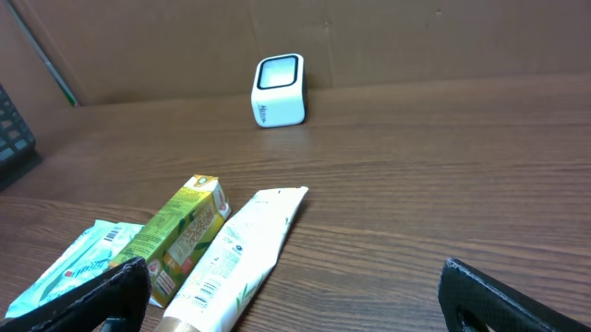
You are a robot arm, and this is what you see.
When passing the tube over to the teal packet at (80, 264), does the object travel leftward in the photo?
yes
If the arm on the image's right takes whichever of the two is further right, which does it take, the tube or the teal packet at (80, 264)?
the tube
